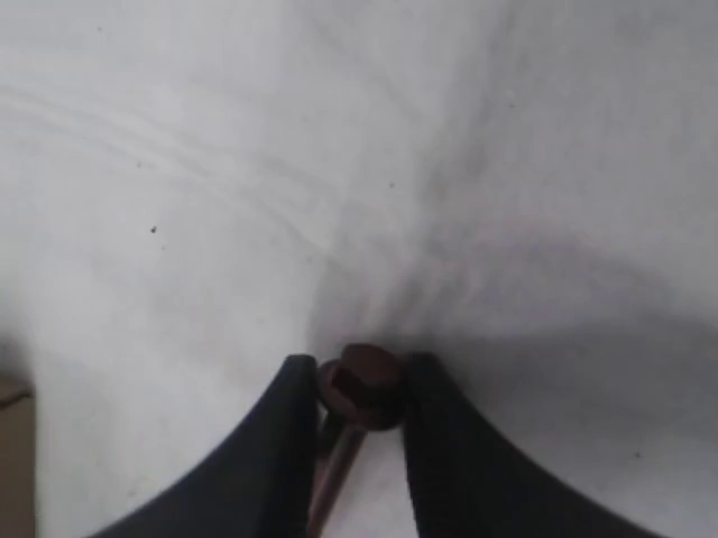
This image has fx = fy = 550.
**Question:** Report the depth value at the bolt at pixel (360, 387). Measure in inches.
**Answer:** 4.3 in

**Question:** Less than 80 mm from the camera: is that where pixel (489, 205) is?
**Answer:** no

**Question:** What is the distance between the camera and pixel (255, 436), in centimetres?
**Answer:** 8.4 cm

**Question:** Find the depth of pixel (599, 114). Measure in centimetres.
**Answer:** 10.6 cm

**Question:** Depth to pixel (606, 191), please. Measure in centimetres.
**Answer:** 10.7 cm

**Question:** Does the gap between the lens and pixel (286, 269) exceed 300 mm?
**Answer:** no

